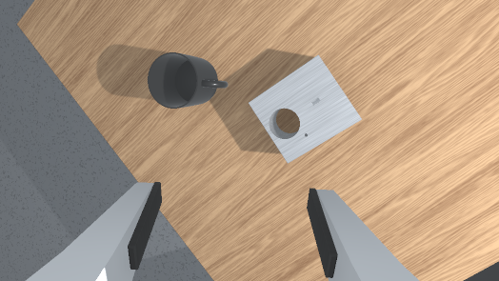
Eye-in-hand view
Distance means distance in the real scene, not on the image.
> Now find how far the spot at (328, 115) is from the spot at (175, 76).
24.9 centimetres
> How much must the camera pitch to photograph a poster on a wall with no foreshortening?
73 deg
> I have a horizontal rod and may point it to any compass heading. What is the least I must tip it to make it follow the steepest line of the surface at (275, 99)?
0 deg
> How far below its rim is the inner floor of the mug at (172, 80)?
7.8 centimetres
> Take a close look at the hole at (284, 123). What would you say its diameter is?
4.1 centimetres
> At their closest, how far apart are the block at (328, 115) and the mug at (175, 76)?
4.1 centimetres
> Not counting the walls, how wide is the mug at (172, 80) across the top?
7.2 centimetres
